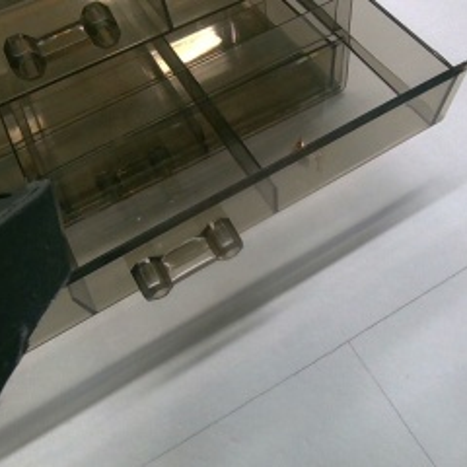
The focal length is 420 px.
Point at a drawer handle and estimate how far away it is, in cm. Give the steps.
Pixel: (158, 271)
Edge pixels: (138, 286), (235, 233)
Size in the image = √((235 − 138)² + (286 − 233)²) = 111 px
Actual size ≈ 3.3 cm
Depth = focal length × actual size ÷ size in the image = 420 × 3.3 ÷ 111 = 12.5 cm
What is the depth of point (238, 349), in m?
0.164
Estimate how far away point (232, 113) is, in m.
0.195
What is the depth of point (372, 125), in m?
0.137
